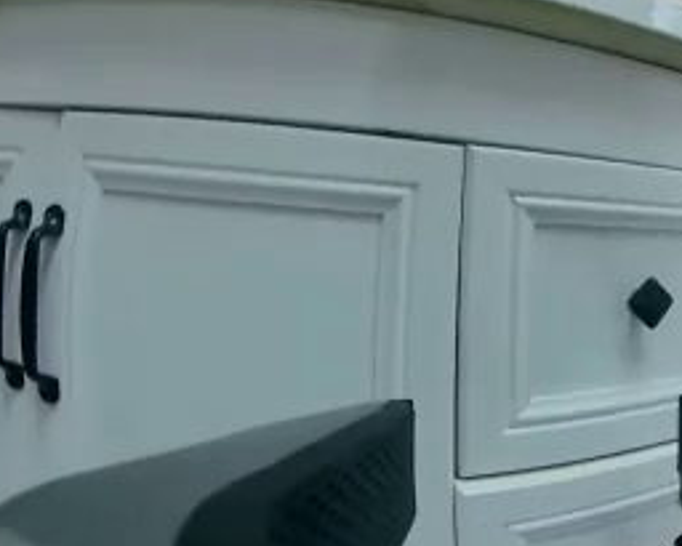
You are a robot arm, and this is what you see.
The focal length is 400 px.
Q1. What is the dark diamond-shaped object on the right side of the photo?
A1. a drawer knob

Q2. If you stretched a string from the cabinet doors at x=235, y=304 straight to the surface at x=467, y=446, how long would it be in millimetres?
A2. Measured point to point, the cabinet doors at x=235, y=304 and the surface at x=467, y=446 are 169 millimeters apart.

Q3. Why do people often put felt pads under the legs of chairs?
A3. The pads keep the chair legs from scratching the floor.

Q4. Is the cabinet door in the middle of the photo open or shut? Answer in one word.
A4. Shut

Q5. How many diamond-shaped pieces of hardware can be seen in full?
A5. There is one.

